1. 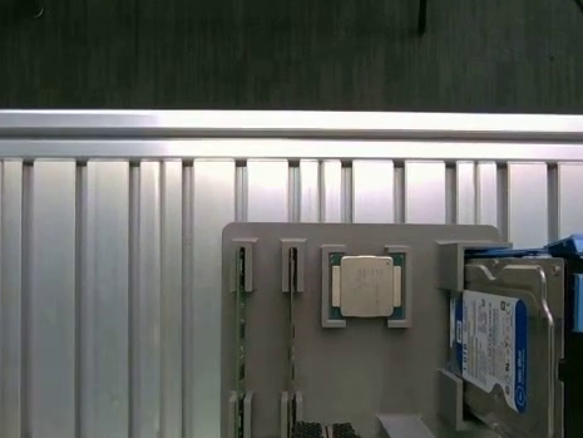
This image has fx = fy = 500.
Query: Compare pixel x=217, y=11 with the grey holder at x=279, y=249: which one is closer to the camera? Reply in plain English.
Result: For pixel x=217, y=11 versus the grey holder at x=279, y=249, closer to the camera is the grey holder at x=279, y=249.
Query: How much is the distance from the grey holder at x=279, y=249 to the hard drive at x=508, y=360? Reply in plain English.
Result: The grey holder at x=279, y=249 and the hard drive at x=508, y=360 are 172 mm apart.
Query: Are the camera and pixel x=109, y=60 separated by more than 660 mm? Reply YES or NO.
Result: YES.
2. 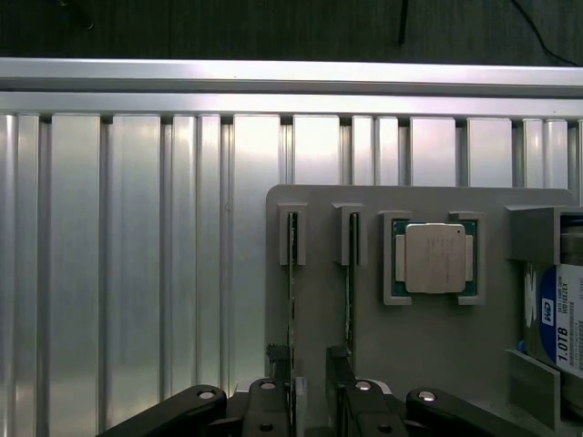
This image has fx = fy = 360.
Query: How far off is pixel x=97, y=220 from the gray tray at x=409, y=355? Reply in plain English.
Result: The vector from the gray tray at x=409, y=355 to pixel x=97, y=220 has a length of 222 mm.
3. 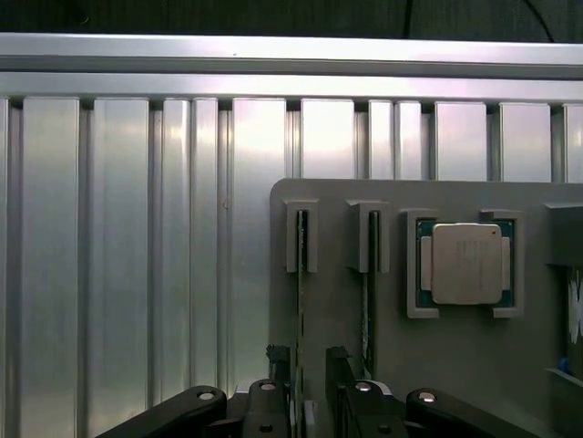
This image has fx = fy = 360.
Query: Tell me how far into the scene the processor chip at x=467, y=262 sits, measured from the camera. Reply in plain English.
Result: In camera coordinates, the processor chip at x=467, y=262 has a depth of 189 mm.
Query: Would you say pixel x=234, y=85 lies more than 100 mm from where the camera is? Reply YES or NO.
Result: YES.
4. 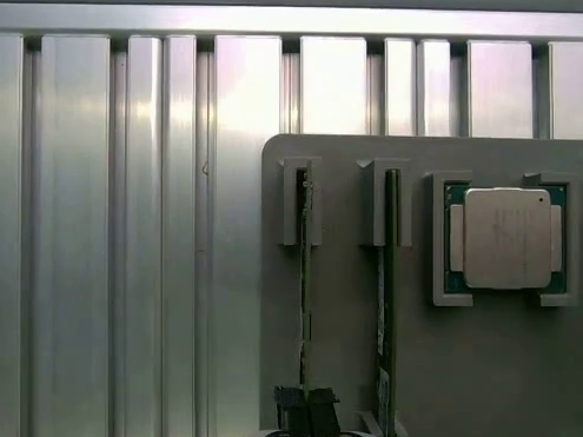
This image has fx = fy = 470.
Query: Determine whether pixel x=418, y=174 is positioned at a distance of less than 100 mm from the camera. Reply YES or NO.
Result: NO.
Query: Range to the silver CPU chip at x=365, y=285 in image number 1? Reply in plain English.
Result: The camera is separated from the silver CPU chip at x=365, y=285 in image number 1 by 348 mm.
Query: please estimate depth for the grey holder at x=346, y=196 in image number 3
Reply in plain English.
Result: The depth at the grey holder at x=346, y=196 in image number 3 is 202 mm.
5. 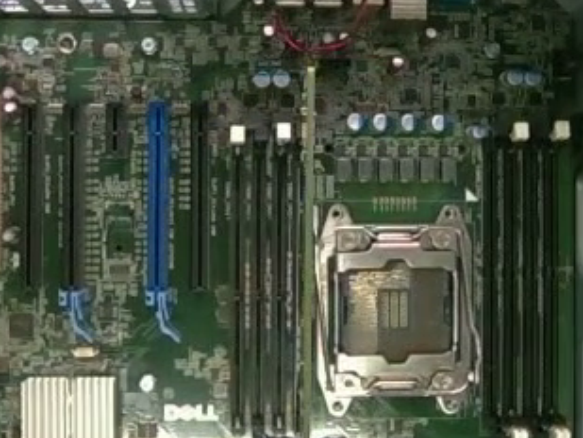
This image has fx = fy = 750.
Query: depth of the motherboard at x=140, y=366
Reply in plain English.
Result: The camera's distance to the motherboard at x=140, y=366 comes out to 363 mm.
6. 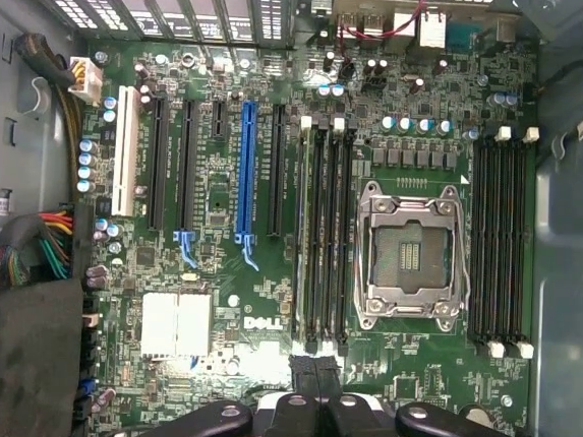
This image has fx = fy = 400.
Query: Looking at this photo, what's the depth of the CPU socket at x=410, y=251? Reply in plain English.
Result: Seen from the camera, the CPU socket at x=410, y=251 lies at a depth of 280 mm.
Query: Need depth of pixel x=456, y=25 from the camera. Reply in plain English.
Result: The estimated depth of pixel x=456, y=25 from the camera is 274 mm.
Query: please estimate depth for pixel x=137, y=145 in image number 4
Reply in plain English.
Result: The depth of pixel x=137, y=145 in image number 4 is 213 mm.
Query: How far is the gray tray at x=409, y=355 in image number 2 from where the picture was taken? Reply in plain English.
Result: As far as I can tell, the gray tray at x=409, y=355 in image number 2 is 231 mm from the camera.
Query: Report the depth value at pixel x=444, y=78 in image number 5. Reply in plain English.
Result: Pixel x=444, y=78 in image number 5 sits 370 mm from the camera.
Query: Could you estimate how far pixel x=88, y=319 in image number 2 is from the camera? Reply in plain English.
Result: The z-distance from the camera to pixel x=88, y=319 in image number 2 is 232 mm.
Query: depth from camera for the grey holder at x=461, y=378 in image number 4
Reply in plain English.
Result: Along the camera's viewing axis, the grey holder at x=461, y=378 in image number 4 is 207 mm out.
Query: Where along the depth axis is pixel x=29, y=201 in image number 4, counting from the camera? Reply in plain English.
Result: The camera sees pixel x=29, y=201 in image number 4 at a depth of 209 mm.
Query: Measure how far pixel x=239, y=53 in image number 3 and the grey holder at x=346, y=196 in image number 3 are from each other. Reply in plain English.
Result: Measured in 3D, the distance from pixel x=239, y=53 in image number 3 to the grey holder at x=346, y=196 in image number 3 is 104 mm.
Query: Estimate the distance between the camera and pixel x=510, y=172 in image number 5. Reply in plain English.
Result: Pixel x=510, y=172 in image number 5 is at a depth of 371 mm.
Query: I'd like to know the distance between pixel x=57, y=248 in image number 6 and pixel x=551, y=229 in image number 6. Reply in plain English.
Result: Straight-line distance, pixel x=57, y=248 in image number 6 to pixel x=551, y=229 in image number 6: 324 mm.
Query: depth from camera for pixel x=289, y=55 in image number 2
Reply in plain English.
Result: The camera sees pixel x=289, y=55 in image number 2 at a depth of 1091 mm.
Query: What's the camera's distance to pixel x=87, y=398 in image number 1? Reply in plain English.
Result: The depth of pixel x=87, y=398 in image number 1 is 359 mm.
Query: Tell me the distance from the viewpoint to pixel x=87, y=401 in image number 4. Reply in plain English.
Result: Pixel x=87, y=401 in image number 4 is at a depth of 206 mm.
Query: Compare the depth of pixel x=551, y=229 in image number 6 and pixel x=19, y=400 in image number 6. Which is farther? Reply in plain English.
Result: Between pixel x=19, y=400 in image number 6 and pixel x=551, y=229 in image number 6, the one that lies farther from the camera is pixel x=551, y=229 in image number 6.
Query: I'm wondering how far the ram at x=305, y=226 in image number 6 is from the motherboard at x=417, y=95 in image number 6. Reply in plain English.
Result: The segment joining the motherboard at x=417, y=95 in image number 6 and the ram at x=305, y=226 in image number 6 has a length of 125 mm.
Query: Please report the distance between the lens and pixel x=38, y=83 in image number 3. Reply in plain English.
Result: The camera sees pixel x=38, y=83 in image number 3 at a depth of 203 mm.
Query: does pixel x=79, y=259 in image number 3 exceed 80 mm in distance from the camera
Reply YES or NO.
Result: YES.
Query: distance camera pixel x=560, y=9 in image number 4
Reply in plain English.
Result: Seen from the camera, pixel x=560, y=9 in image number 4 lies at a depth of 229 mm.
